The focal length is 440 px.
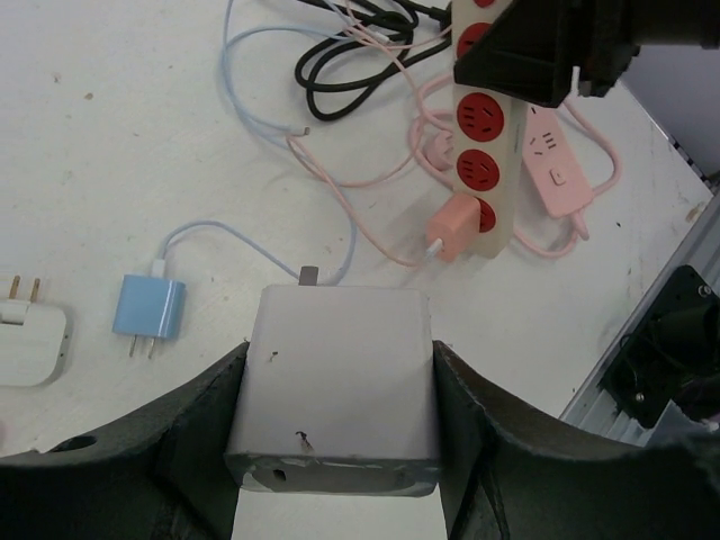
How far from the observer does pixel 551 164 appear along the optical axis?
0.434 m

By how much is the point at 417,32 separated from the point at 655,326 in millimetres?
410

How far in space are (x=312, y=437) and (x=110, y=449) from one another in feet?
0.172

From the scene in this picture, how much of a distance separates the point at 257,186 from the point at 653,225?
46.7 centimetres

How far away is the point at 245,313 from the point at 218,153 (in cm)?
14.1

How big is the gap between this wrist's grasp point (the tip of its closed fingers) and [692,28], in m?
0.212

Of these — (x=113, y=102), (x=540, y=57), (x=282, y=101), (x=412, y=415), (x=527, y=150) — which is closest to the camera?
(x=412, y=415)

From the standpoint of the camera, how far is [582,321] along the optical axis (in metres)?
0.461

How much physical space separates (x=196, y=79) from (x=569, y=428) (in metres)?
0.415

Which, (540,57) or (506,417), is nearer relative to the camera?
(506,417)

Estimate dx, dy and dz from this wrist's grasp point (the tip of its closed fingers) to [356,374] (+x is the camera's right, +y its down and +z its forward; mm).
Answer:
(5, 4, -25)

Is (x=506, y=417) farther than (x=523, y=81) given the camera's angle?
No

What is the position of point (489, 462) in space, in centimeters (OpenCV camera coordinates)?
(2.0, 3.1, 7.2)

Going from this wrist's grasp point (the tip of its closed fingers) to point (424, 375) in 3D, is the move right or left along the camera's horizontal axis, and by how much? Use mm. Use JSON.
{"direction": "right", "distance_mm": 24}

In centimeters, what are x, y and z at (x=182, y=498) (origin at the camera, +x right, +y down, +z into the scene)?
(-3.4, 4.1, 7.9)

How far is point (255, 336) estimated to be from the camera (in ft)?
0.428

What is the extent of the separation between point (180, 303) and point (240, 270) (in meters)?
0.056

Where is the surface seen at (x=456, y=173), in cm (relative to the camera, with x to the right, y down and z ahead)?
(7.1, -8.0, 34.9)

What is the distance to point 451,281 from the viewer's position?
0.421 m

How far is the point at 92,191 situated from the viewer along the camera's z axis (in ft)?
1.115

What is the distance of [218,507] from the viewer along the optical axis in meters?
0.099

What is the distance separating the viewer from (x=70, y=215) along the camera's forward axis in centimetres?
33.1

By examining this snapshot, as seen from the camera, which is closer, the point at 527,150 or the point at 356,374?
the point at 356,374

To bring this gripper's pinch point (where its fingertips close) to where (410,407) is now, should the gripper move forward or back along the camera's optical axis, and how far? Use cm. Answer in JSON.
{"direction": "back", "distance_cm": 3.2}

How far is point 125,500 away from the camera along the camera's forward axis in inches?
2.37

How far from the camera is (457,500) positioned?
95 millimetres

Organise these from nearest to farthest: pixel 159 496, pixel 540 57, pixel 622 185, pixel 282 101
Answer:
pixel 159 496
pixel 540 57
pixel 282 101
pixel 622 185
